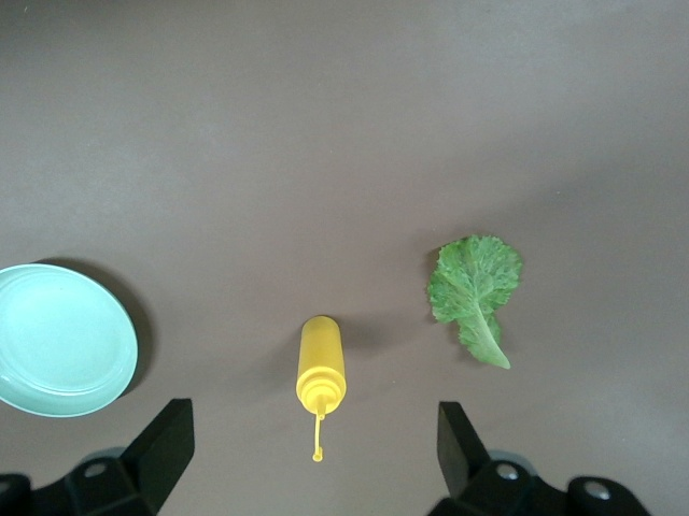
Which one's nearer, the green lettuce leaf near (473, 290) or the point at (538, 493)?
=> the point at (538, 493)
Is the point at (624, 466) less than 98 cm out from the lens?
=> yes
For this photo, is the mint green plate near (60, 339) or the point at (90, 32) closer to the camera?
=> the point at (90, 32)
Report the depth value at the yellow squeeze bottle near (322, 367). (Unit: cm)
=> 39.5 cm
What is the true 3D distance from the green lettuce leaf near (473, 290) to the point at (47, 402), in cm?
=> 54.6 cm
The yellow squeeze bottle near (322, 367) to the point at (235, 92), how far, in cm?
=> 30.5 cm
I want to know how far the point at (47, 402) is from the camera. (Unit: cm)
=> 51.7 cm
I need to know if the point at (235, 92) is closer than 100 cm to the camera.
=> yes
